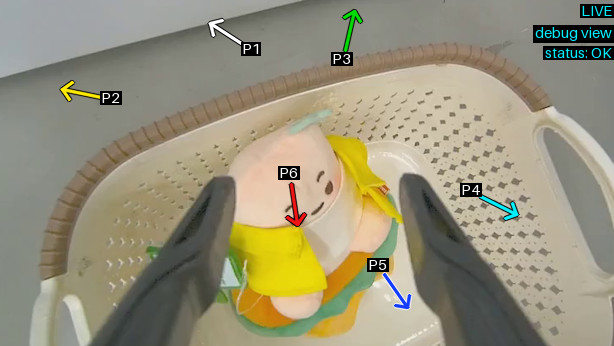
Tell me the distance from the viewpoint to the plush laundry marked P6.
226 mm
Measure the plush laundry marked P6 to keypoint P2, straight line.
284 mm
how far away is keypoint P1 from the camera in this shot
402 mm
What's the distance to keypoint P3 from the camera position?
415 mm
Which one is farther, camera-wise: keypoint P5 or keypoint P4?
keypoint P5
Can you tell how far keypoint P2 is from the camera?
383 mm
